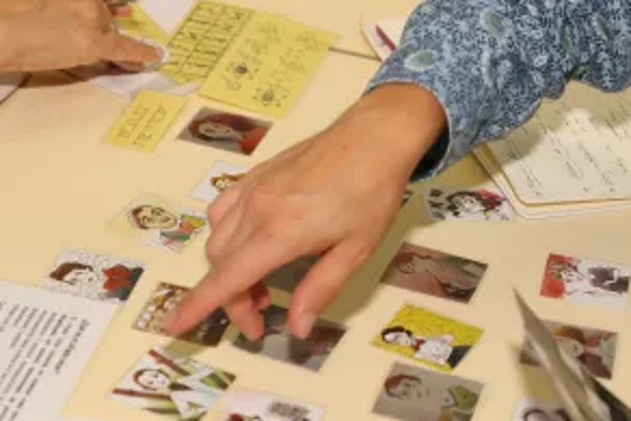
Guess how far the notebook page at (623, 145) is from the lens. Answer in meters.
Answer:
approx. 1.31 m
What's the distance from my viewpoint to the yellow paper card at (269, 65) (meters)?
Answer:
approx. 1.35 m
How far off is the cartoon illustration card at (595, 411) from whoever took this picture (meters)?
Answer:
approx. 1.02 m
